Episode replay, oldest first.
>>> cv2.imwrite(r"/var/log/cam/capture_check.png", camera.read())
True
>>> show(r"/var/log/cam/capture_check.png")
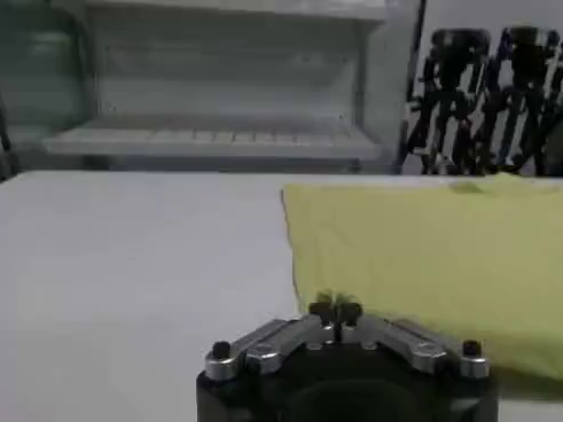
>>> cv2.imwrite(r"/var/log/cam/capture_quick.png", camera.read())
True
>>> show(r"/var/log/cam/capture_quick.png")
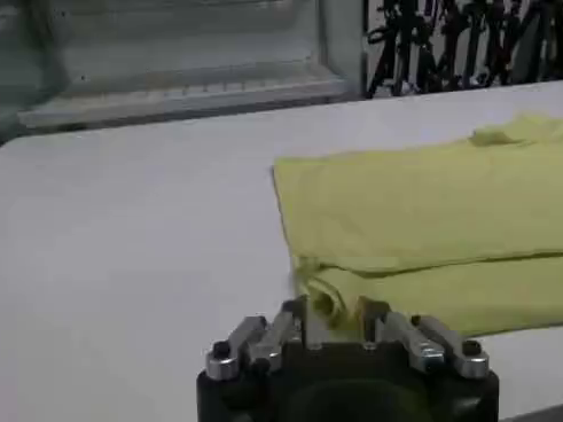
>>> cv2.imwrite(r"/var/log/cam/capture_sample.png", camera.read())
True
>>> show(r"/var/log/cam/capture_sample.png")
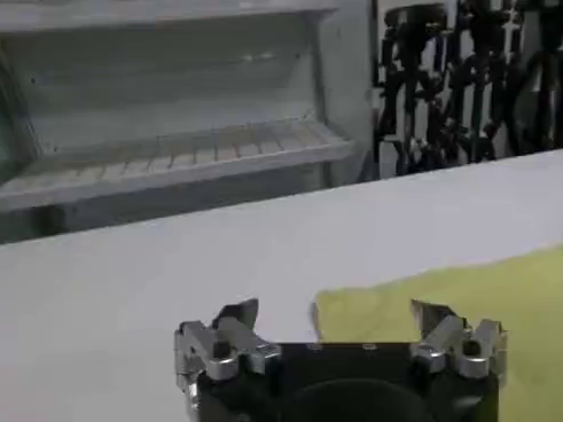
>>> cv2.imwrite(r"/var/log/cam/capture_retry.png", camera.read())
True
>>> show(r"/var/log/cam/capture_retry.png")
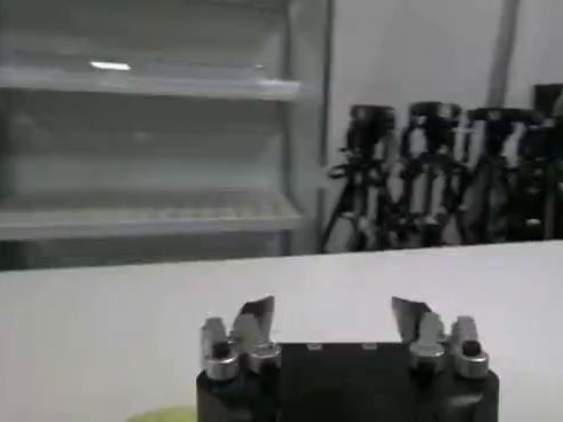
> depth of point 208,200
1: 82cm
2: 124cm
2
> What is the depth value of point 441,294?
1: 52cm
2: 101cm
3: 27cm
1
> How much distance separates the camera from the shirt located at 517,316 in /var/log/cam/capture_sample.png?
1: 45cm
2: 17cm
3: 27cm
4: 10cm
3
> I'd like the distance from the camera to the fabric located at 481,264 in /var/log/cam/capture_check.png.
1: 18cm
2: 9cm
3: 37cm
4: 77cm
3
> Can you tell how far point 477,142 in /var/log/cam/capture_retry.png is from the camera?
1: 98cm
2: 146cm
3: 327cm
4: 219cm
2
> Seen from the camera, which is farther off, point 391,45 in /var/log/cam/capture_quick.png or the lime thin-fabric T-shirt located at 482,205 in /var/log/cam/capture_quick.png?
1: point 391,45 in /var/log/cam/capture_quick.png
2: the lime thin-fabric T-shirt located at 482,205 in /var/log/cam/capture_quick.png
1
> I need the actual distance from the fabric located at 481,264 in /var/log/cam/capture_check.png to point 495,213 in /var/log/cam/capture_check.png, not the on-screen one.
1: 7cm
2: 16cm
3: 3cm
2
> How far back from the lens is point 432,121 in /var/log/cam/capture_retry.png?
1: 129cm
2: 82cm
1
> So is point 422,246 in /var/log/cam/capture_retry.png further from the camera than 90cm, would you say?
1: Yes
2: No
1
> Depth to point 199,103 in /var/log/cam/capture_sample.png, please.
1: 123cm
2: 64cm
1
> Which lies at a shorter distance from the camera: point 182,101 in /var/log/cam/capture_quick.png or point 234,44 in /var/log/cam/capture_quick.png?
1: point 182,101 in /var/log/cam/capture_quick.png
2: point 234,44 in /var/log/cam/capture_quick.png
1
